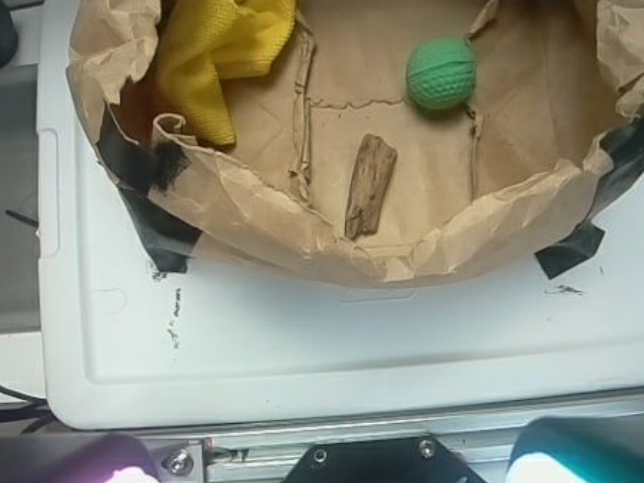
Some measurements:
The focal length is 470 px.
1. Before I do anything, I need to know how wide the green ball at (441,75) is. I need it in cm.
roughly 3.8 cm
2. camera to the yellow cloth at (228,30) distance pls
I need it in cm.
Maybe 23.9 cm.
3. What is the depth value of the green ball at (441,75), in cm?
Somewhere near 25.4 cm.
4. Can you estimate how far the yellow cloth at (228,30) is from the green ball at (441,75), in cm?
I'd say 11.6 cm.
